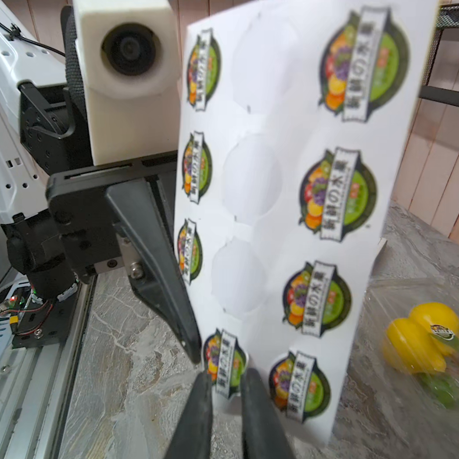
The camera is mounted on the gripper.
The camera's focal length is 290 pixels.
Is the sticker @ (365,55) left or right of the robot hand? Right, as far as I can tell.
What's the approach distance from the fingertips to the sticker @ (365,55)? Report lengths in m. Approximately 0.006 m.
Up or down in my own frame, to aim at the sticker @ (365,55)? Needs to go up.
